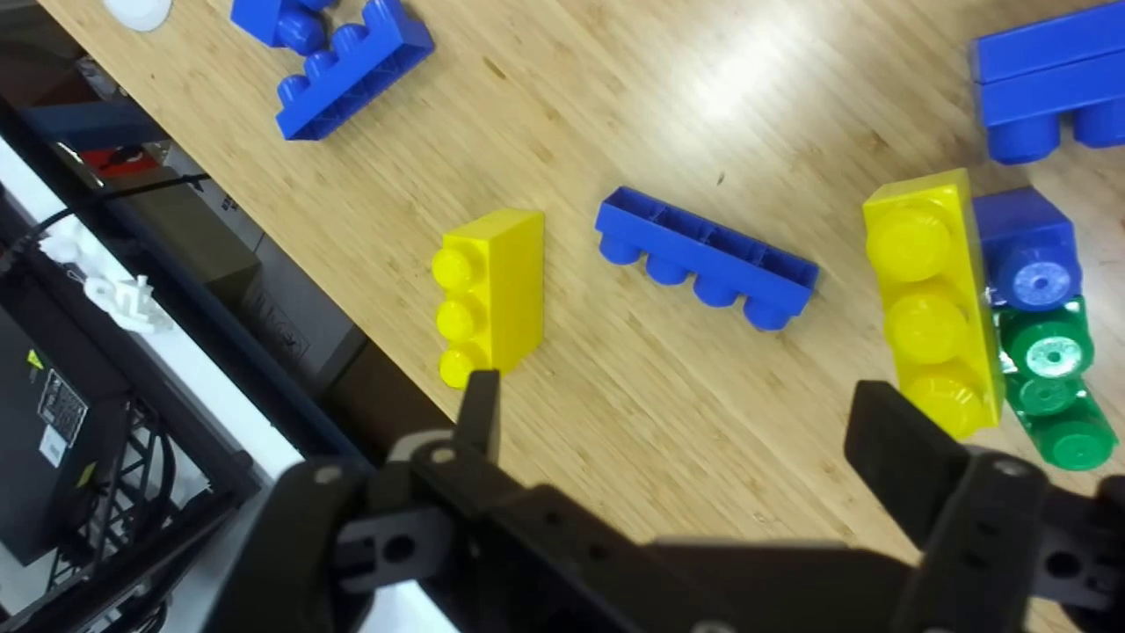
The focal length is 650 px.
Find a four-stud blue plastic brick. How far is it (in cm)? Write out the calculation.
Pixel: (703, 258)
Edges: (597, 217), (806, 304)
Apparent size = √((806 − 597)² + (304 − 217)²) = 226 px
Real size ≈ 13.1 cm
Depth = focal length × real size / apparent size = 650 × 13.1 / 226 = 37.7 cm
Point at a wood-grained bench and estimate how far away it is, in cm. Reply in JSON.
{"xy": [615, 105], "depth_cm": 40.0}
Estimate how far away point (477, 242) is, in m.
0.38
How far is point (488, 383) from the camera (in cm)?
14.8
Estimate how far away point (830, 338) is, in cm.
39.0
